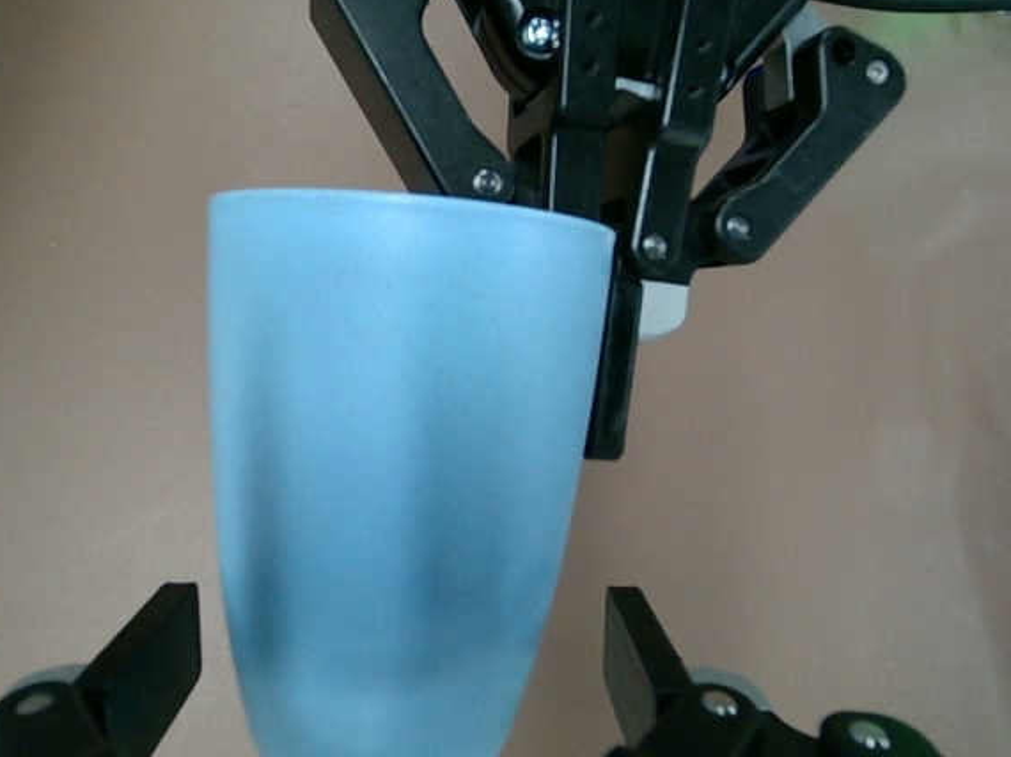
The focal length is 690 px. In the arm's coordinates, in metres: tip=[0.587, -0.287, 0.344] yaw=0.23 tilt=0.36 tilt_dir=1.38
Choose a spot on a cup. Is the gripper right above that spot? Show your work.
Cup: pixel (405, 341)
Spot straight below the gripper: (406, 599)
Offset right in the image ≈ -0.003 m
Offset up in the image ≈ 0.052 m
Image right, in the arm's axes = (cos(yaw), sin(yaw)) = (cos(0.23), sin(0.23)) = (0.974, 0.228)
Image up, in the arm's axes = (-sin(yaw), cos(yaw)) = (-0.228, 0.974)
Move = offset right × image right + offset up × image up = -0.003 × (0.974, 0.228) + 0.052 × (-0.228, 0.974) = (-0.015, 0.050) m
New position = tip + move = (0.587, -0.287) + (-0.015, 0.050) = (0.572, -0.237) m
Distance to move = √((-0.015)² + 0.050²) = 0.052 m
Lined up (within 0.02 m)? 0.052 ≥ 0.02, so no
